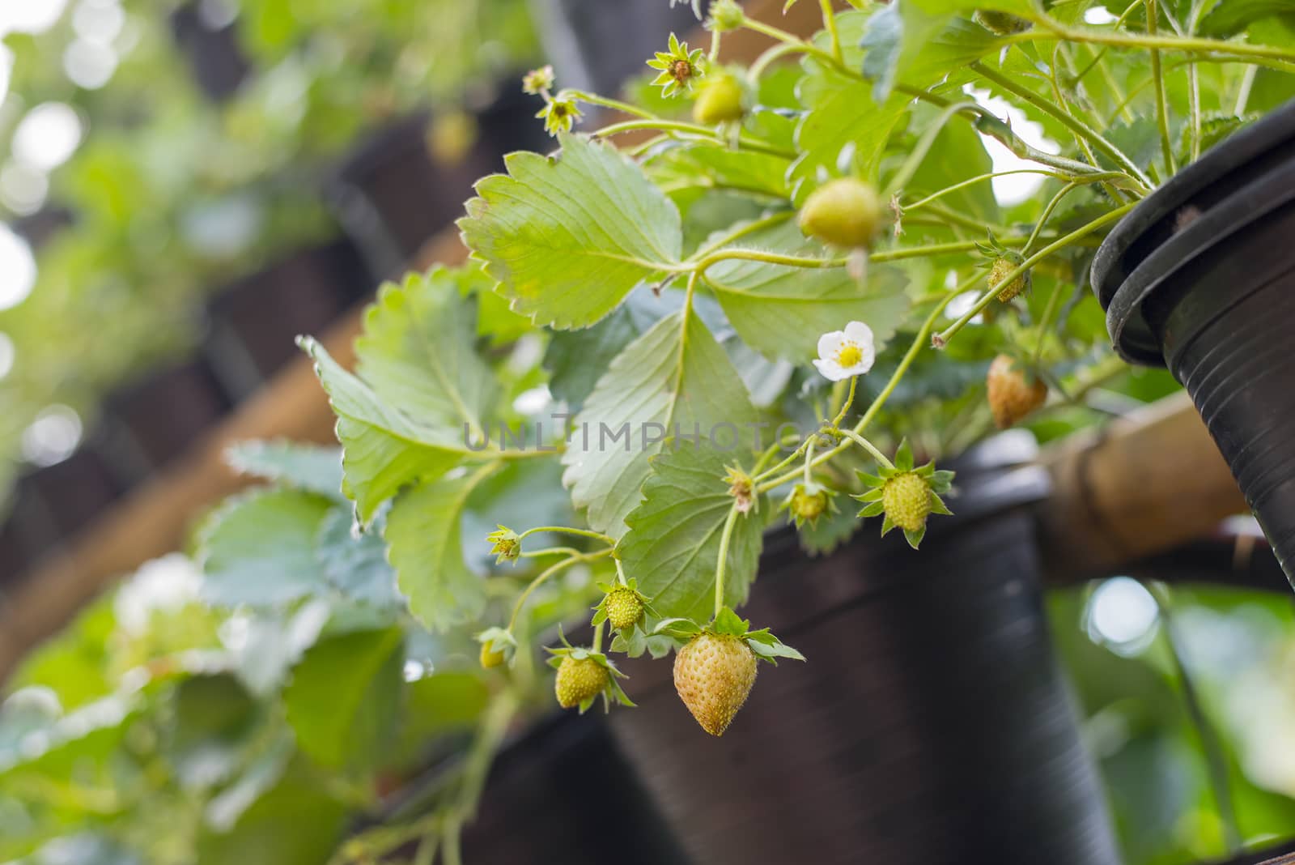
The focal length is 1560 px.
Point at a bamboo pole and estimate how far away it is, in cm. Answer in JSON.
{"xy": [1133, 491], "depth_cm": 60.5}
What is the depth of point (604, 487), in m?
0.451
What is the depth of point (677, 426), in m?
0.457
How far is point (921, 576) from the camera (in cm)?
53.1
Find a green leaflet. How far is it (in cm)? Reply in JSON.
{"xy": [651, 413], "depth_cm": 45.8}
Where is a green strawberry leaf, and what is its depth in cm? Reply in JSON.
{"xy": [408, 387], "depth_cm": 52.9}
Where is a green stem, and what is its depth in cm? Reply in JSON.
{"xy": [1202, 728], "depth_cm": 62.3}
